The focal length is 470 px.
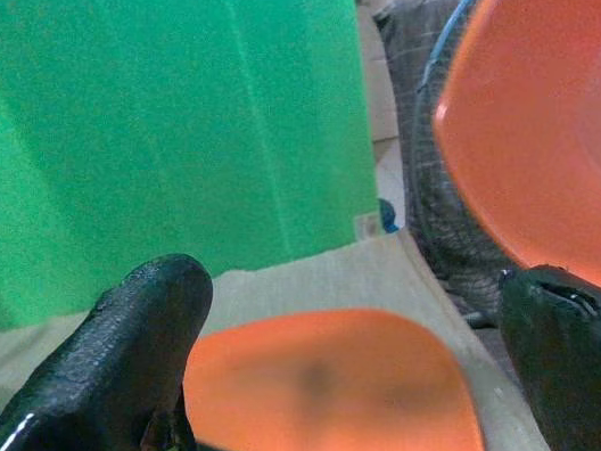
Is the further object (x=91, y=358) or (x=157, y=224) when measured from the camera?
(x=157, y=224)

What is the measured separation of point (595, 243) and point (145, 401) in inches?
10.13

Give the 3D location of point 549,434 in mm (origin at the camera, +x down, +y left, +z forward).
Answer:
(36, -42, 76)

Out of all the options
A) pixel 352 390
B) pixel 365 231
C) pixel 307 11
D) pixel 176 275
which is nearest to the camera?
pixel 176 275

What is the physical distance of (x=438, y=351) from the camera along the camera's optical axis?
0.261m

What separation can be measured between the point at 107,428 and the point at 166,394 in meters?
0.016

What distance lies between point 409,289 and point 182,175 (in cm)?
19.4

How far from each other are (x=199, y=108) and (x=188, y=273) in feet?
0.901

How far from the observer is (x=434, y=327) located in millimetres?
296

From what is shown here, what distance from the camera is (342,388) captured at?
256 millimetres

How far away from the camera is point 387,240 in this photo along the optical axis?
15.75 inches

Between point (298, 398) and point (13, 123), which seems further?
point (13, 123)

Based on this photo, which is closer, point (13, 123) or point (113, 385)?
point (113, 385)

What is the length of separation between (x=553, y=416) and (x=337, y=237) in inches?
13.39

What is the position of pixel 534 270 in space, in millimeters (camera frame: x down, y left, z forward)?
(9, -47, 91)

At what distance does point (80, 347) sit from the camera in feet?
0.212

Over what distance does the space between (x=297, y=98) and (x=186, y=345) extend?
28.9cm

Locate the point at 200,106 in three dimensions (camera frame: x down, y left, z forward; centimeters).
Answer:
(-8.7, 7.2, 34.4)

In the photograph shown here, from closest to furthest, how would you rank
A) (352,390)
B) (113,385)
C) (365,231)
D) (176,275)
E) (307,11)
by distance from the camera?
(113,385), (176,275), (352,390), (307,11), (365,231)

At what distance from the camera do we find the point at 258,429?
0.795 ft

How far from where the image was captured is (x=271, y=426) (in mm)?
244

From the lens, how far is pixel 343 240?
41.6 cm

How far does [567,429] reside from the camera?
0.233 feet
